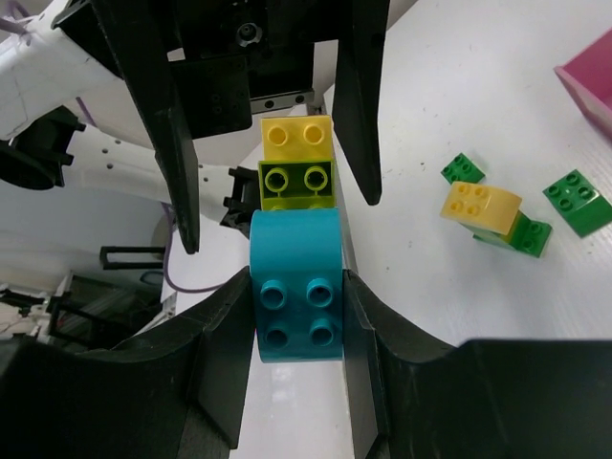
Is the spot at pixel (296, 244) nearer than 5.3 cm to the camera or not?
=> No.
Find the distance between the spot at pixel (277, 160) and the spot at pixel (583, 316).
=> 286 mm.
